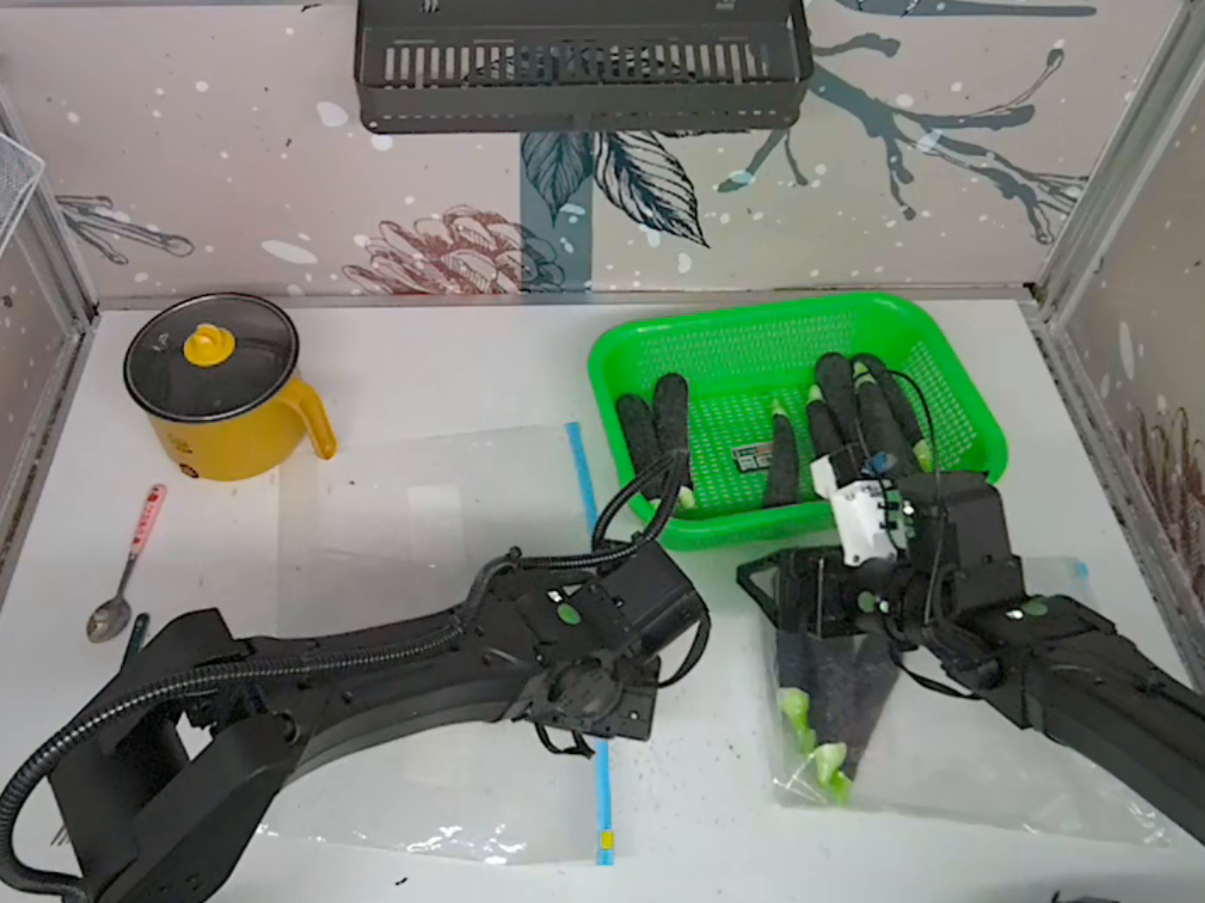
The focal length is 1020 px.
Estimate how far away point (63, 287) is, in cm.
122.6
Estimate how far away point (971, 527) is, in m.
0.677
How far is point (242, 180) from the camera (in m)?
1.154
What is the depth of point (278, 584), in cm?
98.1
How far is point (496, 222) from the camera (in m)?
1.204
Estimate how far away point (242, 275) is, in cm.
125.1
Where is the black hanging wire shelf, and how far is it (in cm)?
(507, 59), 108.3 cm
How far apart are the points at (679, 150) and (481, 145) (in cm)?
22.0
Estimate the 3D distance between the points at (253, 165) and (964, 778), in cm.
91.0
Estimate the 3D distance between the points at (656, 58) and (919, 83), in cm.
27.6
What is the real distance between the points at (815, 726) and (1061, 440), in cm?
49.1
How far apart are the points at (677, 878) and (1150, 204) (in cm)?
87.3
